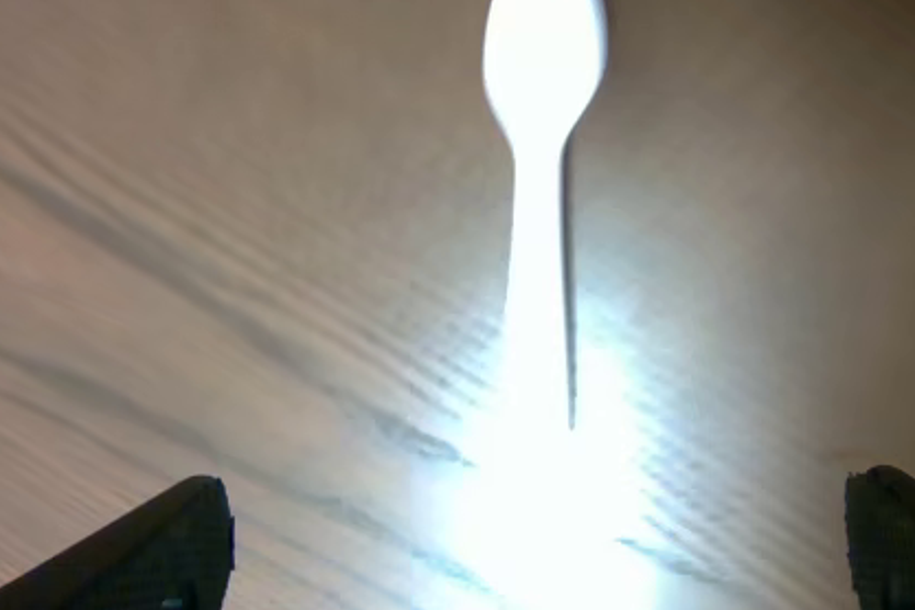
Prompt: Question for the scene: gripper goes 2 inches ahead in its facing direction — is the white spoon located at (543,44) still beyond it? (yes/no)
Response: yes

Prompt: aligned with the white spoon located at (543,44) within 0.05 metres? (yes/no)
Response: yes

